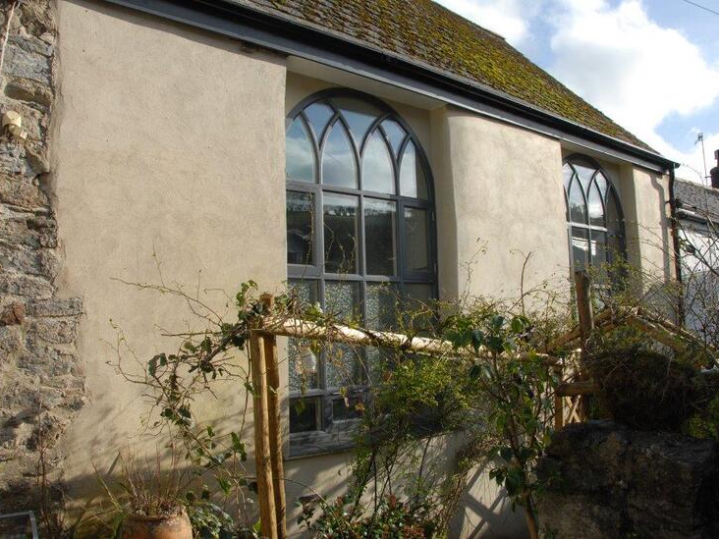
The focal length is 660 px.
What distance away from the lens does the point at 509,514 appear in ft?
21.8

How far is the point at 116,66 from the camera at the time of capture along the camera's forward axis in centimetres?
476

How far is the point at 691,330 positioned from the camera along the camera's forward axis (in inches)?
200

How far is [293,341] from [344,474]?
1433 millimetres

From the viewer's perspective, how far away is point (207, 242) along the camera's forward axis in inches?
196

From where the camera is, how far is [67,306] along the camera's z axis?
4333 mm

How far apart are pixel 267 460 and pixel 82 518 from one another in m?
1.37

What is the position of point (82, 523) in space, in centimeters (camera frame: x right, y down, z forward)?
(-176, 161, 421)

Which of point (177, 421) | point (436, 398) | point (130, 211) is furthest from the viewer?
point (436, 398)

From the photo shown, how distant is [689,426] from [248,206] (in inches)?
138

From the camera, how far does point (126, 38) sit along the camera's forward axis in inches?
190

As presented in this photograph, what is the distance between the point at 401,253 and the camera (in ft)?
21.5

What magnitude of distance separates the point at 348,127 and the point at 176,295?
252 cm

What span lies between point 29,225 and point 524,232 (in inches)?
200

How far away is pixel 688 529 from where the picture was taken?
351 centimetres

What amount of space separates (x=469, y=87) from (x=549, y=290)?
245 centimetres

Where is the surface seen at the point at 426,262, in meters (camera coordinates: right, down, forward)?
(0.70, -0.07, 6.82)

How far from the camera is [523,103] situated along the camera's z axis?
7.55m

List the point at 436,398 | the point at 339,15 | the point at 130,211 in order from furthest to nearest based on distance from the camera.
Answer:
the point at 339,15, the point at 436,398, the point at 130,211

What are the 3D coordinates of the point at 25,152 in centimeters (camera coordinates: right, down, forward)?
(-217, -76, 433)

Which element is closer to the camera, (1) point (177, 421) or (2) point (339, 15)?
(1) point (177, 421)

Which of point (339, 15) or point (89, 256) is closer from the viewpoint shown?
point (89, 256)

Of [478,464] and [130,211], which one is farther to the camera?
[478,464]
